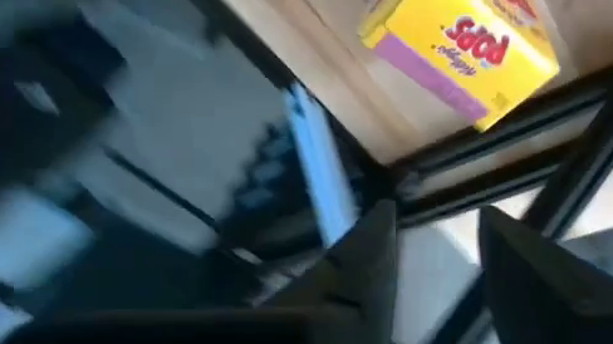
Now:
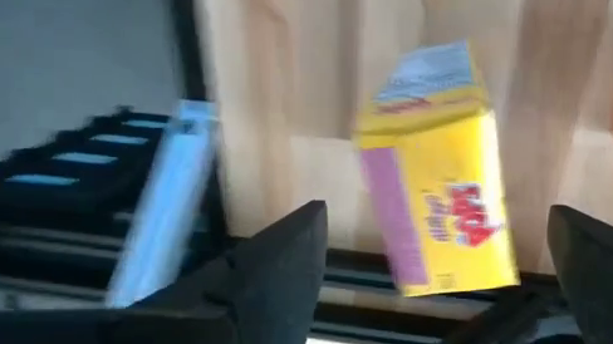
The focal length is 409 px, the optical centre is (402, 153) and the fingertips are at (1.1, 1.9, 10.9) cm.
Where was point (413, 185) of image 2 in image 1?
[423, 48]
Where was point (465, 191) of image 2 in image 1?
[459, 27]
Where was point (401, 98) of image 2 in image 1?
out of view
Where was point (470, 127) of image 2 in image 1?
out of view
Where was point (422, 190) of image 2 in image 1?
[432, 47]
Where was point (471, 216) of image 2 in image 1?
[479, 42]
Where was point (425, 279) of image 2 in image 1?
[483, 110]
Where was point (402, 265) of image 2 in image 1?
[460, 109]
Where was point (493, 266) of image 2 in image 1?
[527, 70]
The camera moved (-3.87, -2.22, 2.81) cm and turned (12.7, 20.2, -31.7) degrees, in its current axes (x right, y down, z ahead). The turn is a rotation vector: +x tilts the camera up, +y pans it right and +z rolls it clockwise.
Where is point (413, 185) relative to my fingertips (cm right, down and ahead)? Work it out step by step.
Same point in image 1: (423, 48)
Lens distortion: small
Corrected for the turn = (423, 48) rotated by (-12.7, -20.2, 31.7) degrees = (312, 123)
Parallax in x = 312 - 413 = -101 px
Pixels from centre = 312 - 402 = -90 px
Depth = (focal length * move right - pixels from centre * move ahead) / parallax = (409 * (-3.87) - (-90) * 2.81) / (-101) = (-1582.83 - (-252.9)) / (-101) = -1329.93 / (-101) = 13.2 cm
Right of the camera = (x - centre x) * depth / focal length = (413 - 402) * 13.2 / 409 = 0.4 cm
Down from the camera = (y - centre y) * depth / focal length = (185 - 153) * 13.2 / 409 = 1.0 cm
Offset = (right, down, depth) - fingertips = (0.4, 1.0, 13.2) - (1.1, 1.9, 10.9) = (-0.7, -0.9, 2.3) cm
Would closing now pinch that exact spot? no
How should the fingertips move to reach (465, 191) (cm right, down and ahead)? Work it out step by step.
Same point in image 1: (459, 27)
Lens distortion: small
Corrected for the turn = (459, 27) rotated by (-12.7, -20.2, 31.7) degrees = (352, 126)
Parallax in x = 352 - 465 = -113 px
Pixels from centre = 352 - 402 = -50 px
Depth = (focal length * move right - pixels from centre * move ahead) / parallax = (409 * (-3.87) - (-50) * 2.81) / (-113) = (-1582.83 - (-140.5)) / (-113) = -1442.33 / (-113) = 12.8 cm
Right of the camera = (x - centre x) * depth / focal length = (465 - 402) * 12.8 / 409 = 2.0 cm
Down from the camera = (y - centre y) * depth / focal length = (191 - 153) * 12.8 / 409 = 1.2 cm
Offset = (right, down, depth) - fingertips = (2.0, 1.2, 12.8) - (1.1, 1.9, 10.9) = (0.9, -0.7, 1.9) cm
Would closing now pinch that exact spot? no
